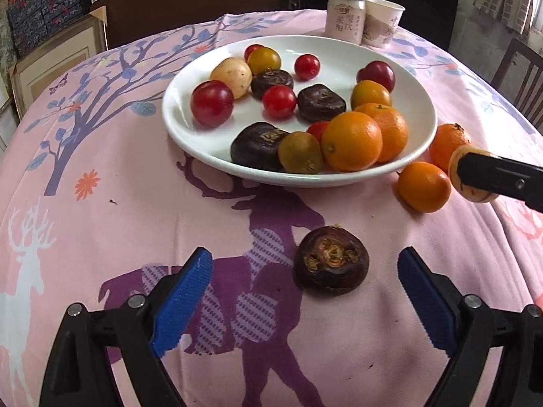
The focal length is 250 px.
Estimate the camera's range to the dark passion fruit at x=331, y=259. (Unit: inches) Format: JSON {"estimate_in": 4.9}
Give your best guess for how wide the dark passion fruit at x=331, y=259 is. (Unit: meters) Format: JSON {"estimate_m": 0.040}
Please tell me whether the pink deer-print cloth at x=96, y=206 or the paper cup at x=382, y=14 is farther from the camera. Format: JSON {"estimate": "paper cup"}
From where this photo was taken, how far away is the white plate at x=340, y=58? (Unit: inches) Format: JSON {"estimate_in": 11.4}
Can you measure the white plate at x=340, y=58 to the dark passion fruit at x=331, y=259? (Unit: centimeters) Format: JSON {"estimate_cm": 26.3}
